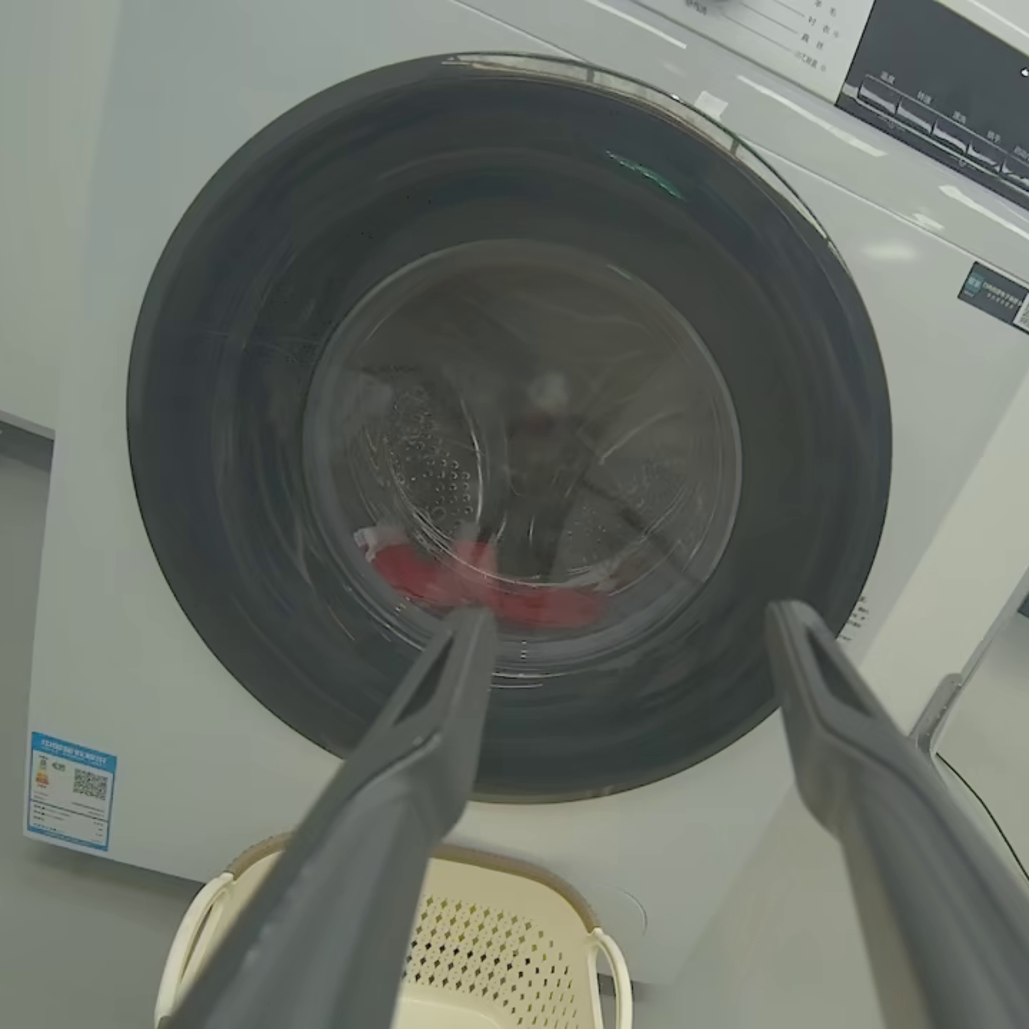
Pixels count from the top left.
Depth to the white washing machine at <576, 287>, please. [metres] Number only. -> 0.430
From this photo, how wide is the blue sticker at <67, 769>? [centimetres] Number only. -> 6.2
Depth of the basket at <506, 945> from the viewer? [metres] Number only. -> 0.529
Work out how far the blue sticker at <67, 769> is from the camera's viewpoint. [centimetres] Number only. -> 49.1
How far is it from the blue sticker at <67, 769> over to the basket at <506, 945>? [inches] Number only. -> 13.6
